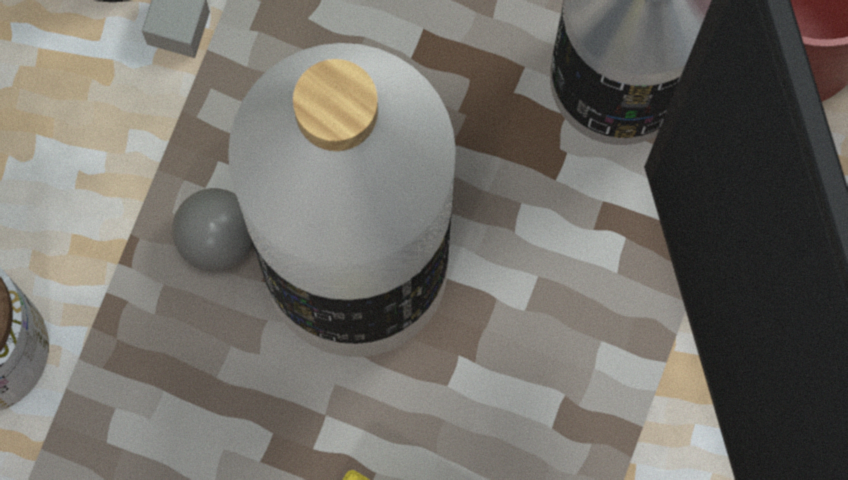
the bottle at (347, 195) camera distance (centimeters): 88.1
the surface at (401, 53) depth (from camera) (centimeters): 117.0
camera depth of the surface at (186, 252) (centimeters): 112.0
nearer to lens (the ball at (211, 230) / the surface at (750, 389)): surface at (750, 389)
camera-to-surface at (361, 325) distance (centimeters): 105.2
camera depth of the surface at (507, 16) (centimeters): 117.4
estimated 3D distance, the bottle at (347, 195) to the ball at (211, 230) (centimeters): 24.1
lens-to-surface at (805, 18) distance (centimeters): 117.0
